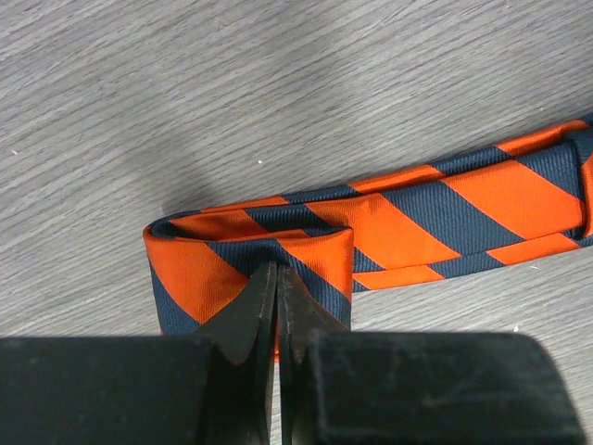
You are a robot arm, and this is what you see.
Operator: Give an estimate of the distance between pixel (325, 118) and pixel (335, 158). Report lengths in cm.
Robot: 1.6 centimeters
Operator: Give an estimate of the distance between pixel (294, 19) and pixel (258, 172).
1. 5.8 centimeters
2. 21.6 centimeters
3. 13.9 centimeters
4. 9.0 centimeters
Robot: 1.
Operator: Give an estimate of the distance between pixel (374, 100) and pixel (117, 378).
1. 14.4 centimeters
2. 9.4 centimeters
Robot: 1.
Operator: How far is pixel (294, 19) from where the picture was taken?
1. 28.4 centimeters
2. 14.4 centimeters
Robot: 2.
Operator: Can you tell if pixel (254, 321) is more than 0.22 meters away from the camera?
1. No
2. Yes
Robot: 1.
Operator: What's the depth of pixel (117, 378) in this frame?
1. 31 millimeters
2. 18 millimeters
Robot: 1.
